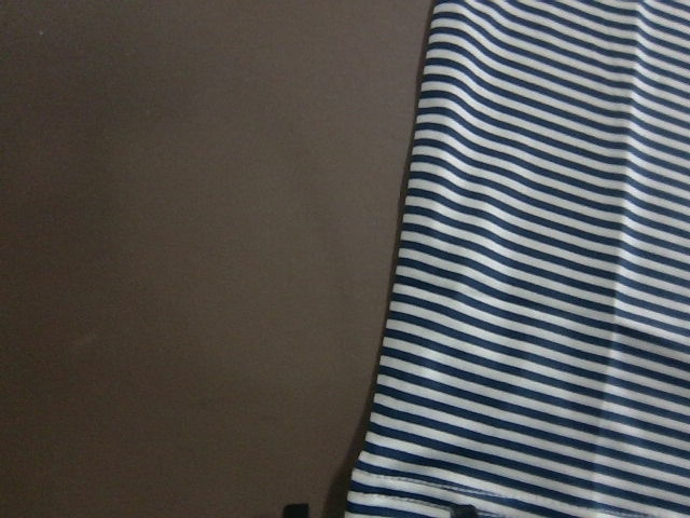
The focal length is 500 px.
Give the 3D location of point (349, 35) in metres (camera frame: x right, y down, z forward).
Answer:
(0.002, -0.088, 0.196)

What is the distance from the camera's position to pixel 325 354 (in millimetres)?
178

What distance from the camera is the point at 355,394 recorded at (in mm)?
178

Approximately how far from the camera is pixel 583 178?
210mm

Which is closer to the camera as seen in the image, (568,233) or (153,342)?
(153,342)

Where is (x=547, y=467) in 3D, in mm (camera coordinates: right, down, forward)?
(75, 77, 187)

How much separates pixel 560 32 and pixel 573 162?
61mm

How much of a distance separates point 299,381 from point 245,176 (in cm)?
7.6

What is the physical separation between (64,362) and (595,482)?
196 millimetres

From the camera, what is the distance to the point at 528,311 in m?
0.196

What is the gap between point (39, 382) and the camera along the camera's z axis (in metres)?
0.166

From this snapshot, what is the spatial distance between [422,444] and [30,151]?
6.81 inches

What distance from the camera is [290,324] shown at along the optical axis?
0.178 m

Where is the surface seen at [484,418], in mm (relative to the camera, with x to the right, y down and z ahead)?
(51, 58, 185)

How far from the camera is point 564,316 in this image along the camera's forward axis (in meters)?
0.197

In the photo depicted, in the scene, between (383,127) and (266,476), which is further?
(383,127)

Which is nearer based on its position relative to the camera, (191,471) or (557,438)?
(191,471)

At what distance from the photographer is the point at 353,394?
17.8cm

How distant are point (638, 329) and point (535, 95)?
0.106 metres

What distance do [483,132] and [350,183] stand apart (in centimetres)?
6.3

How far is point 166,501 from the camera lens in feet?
0.545
